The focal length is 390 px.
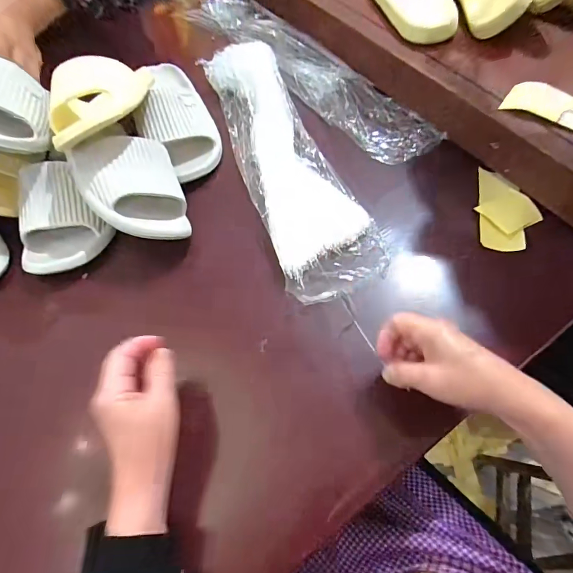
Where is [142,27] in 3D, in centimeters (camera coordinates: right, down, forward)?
(-26.6, -47.9, 75.0)

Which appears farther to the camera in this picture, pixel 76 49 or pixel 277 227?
pixel 76 49

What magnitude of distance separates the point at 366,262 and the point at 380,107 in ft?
0.94

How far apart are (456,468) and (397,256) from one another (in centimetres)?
85.6

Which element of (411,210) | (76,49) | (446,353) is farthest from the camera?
(76,49)

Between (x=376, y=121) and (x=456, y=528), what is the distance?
1.894 feet

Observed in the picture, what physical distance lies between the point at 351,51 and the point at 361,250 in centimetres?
38.7

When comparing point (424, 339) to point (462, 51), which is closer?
point (424, 339)

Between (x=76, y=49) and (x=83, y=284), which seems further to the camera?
(x=76, y=49)

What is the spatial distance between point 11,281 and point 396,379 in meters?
0.49

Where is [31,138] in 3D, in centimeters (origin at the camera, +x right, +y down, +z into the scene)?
(-31.2, -18.2, 49.6)

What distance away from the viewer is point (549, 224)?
1.562 ft

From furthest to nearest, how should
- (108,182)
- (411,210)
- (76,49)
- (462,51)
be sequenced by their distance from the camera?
1. (76,49)
2. (462,51)
3. (411,210)
4. (108,182)

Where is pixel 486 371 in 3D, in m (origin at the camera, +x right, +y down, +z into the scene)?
(0.159, 0.067, 0.299)

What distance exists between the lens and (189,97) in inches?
23.24

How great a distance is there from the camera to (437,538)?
0.47 metres

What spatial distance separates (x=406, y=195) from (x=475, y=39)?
0.859 feet

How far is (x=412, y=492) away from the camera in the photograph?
53.4 centimetres

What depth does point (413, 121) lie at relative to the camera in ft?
1.94

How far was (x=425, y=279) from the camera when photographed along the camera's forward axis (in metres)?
0.46

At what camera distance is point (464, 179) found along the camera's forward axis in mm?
539

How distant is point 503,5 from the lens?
535mm

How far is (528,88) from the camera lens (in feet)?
1.59
